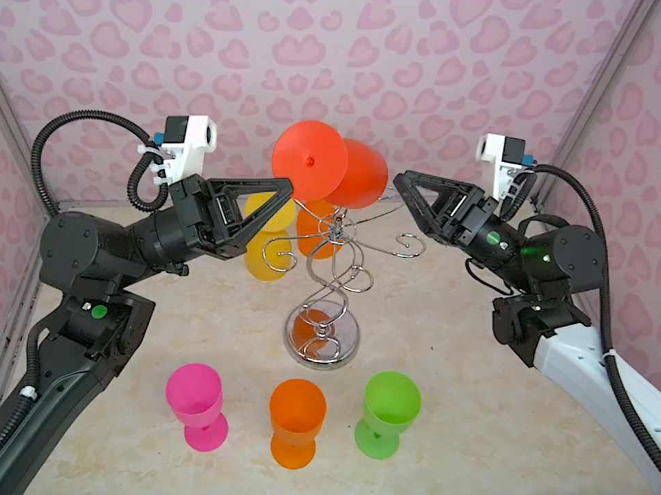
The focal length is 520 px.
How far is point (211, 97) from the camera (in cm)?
105.5
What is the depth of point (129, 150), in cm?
114.9
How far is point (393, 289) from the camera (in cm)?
107.3
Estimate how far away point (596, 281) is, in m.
0.522
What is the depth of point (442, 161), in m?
1.181
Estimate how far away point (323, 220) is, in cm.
75.9
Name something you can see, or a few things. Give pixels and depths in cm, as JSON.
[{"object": "pink wine glass", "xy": [194, 392], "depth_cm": 79.2}, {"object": "green wine glass", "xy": [393, 403], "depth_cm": 80.7}]
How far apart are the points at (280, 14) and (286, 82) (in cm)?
13.8
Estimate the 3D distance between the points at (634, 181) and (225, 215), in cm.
87.7
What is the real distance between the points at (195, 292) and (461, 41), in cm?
71.5
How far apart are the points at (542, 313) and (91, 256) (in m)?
0.492
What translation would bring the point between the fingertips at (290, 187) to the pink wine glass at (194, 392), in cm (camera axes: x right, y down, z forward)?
-13.5, 28.2, 30.0
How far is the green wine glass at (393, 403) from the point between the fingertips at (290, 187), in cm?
47.1
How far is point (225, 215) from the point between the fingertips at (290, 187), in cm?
6.7
